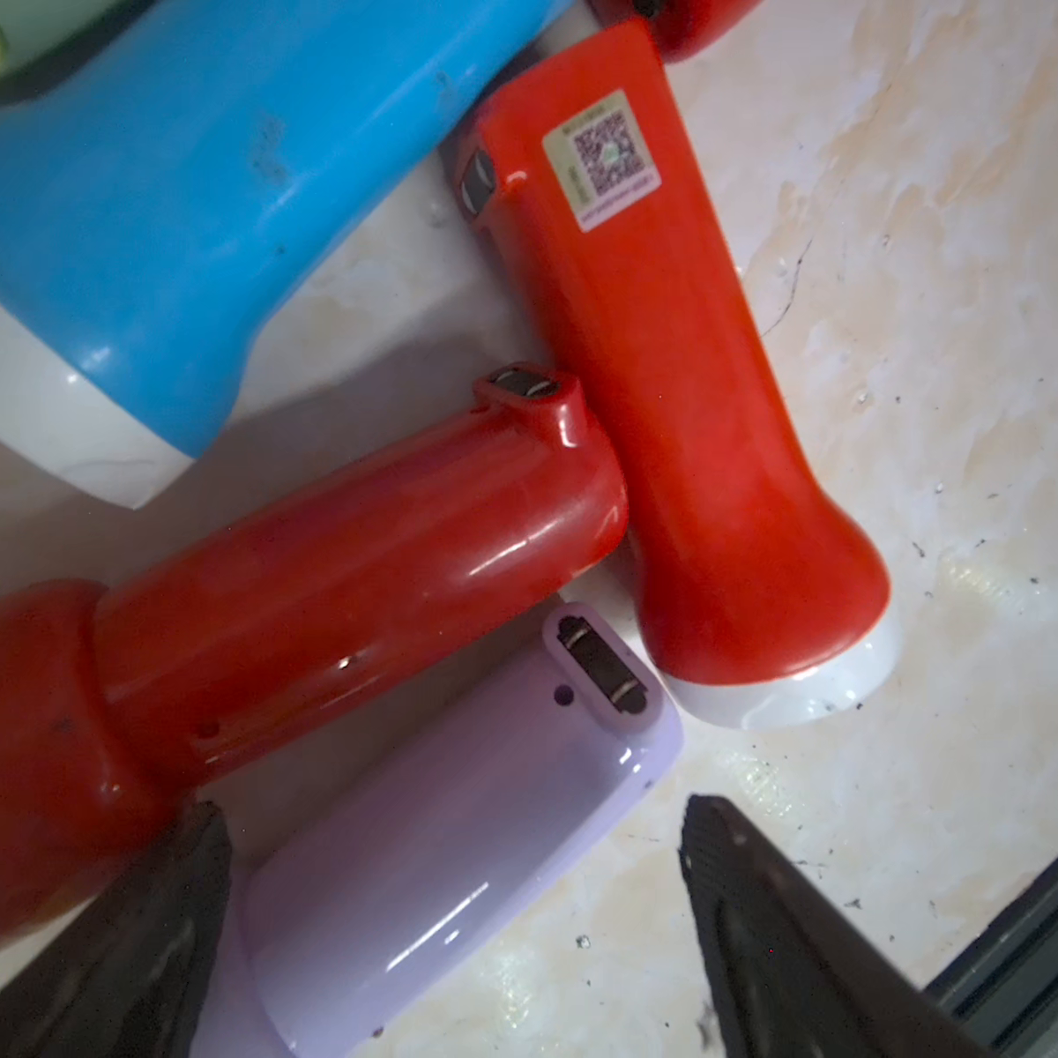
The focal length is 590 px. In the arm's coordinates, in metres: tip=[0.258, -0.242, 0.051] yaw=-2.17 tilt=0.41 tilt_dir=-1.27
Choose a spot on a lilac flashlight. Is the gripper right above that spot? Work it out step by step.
Lilac flashlight: at (420, 878)
Where the gripper would land: (440, 813)
Gap right in the picture ≈ -0.005 m
Gap up in the picture ≈ -0.009 m
Picture right, in the arm's axes = (cos(yaw), sin(yaw)) = (cos(-2.17), sin(-2.17)) = (-0.564, -0.826)
Picture up, in the arm's axes = (-sin(yaw), cos(yaw)) = (0.826, -0.564)
Move = gap right · picture right + gap up · picture up = -0.005 · (-0.564, -0.826) + (-0.009) · (0.826, -0.564) = (-0.005, 0.009) m
Goal = tip + move = (0.258, -0.242) + (-0.005, 0.009) = (0.253, -0.233) m
Length of the move = √((-0.005)² + 0.009²) = 0.010 m
Lined up (within 0.02 m)? 0.010 < 0.02, so yes
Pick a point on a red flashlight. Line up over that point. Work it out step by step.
Red flashlight: at (111, 697)
Where the gripper would land: (440, 813)
Gap right in the picture ≈ -0.049 m
Gap up in the picture ≈ 0.027 m
Picture right, in the arm's axes = (cos(yaw), sin(yaw)) = (cos(-2.17), sin(-2.17)) = (-0.564, -0.826)
Picture up, in the arm's axes = (-sin(yaw), cos(yaw)) = (0.826, -0.564)
Move = gap right · picture right + gap up · picture up = -0.049 · (-0.564, -0.826) + 0.027 · (0.826, -0.564) = (0.050, 0.025) m
Goal = tip + move = (0.258, -0.242) + (0.050, 0.025) = (0.308, -0.217) m
Length of the move = √(0.050² + 0.025²) = 0.056 m
Lined up before the move (within 0.02 m)? 0.056 ≥ 0.02, so no
